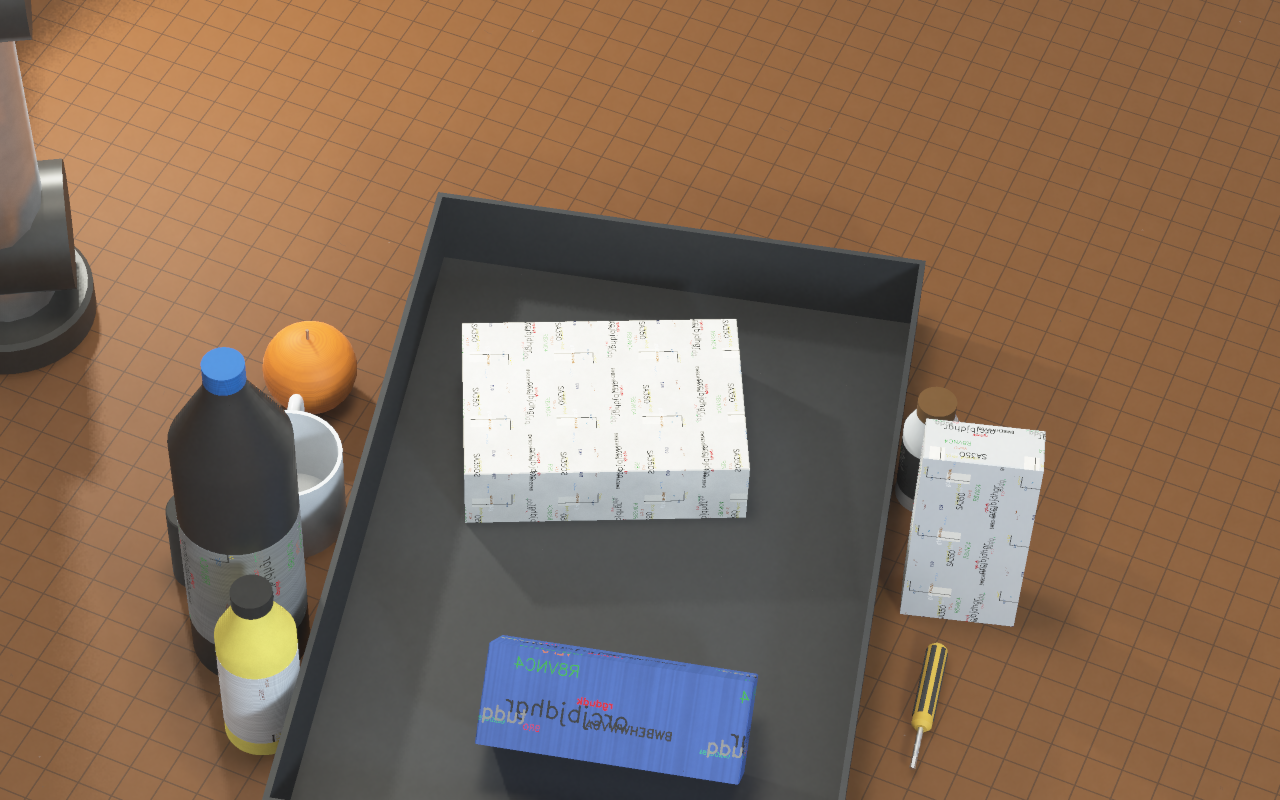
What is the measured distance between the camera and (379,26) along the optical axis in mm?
2879

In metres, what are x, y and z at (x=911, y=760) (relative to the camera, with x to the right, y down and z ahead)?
(0.199, 0.264, 2.377)

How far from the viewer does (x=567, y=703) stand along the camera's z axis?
2316 millimetres

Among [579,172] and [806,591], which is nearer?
[806,591]

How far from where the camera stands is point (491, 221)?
2.655 meters

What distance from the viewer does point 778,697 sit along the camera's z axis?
241.8cm

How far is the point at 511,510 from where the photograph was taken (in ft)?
8.224

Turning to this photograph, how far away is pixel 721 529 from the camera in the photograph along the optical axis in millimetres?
2520

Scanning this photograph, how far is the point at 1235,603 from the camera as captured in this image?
2.491 meters

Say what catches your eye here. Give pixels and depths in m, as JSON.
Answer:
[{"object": "box", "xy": [616, 709], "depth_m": 2.313}]

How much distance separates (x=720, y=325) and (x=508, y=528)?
0.778 feet

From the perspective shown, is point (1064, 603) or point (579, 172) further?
point (579, 172)

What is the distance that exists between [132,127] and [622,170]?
423 mm

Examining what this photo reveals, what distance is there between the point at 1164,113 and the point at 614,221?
20.92 inches

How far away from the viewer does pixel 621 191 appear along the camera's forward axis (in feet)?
9.043

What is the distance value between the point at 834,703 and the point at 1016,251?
0.497m

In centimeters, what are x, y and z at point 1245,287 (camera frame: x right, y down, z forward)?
(50.4, -9.4, 270.5)

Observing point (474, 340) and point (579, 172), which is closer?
point (474, 340)
